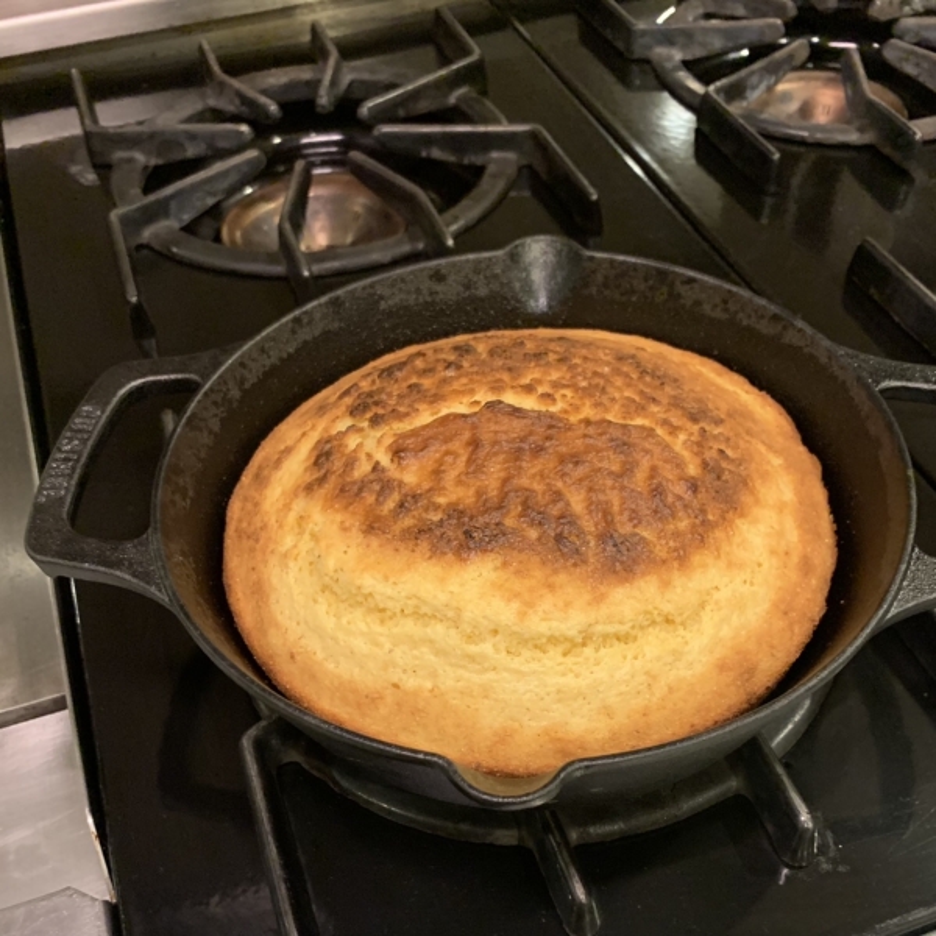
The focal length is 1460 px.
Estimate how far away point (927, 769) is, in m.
0.54
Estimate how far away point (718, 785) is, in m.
0.53
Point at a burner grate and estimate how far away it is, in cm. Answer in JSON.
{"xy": [353, 148], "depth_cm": 82.8}
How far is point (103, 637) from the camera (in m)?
0.58
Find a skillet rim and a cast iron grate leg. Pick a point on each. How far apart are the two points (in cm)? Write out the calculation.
Skillet rim: at (568, 766), depth ≈ 43.9 cm
Cast iron grate leg: at (777, 804), depth ≈ 51.0 cm
Offset in the image plane ≈ 8.3 cm
Depth offset = 51.0 - 43.9 = 7.1 cm
Straight-line distance = √(offset in the image plane² + depth offset²) = √(8.3² + 7.1²) = 10.9 cm
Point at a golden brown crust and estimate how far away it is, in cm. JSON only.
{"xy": [529, 549], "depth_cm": 51.3}
